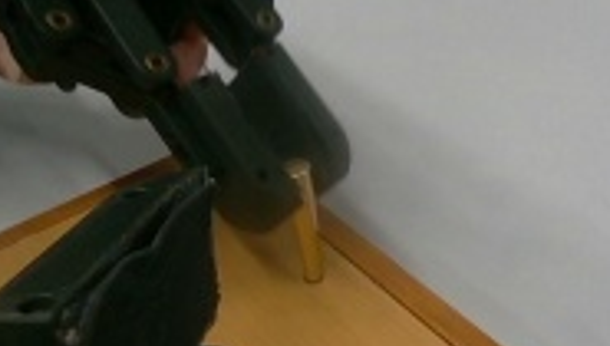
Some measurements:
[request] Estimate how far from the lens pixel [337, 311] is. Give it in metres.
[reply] 0.212 m
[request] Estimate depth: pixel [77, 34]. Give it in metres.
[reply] 0.178 m
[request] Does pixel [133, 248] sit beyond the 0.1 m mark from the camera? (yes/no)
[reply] no
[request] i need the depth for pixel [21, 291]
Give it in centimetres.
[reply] 7.0 cm
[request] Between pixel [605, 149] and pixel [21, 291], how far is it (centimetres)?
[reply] 25.0 cm
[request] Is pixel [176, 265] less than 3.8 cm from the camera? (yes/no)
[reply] no
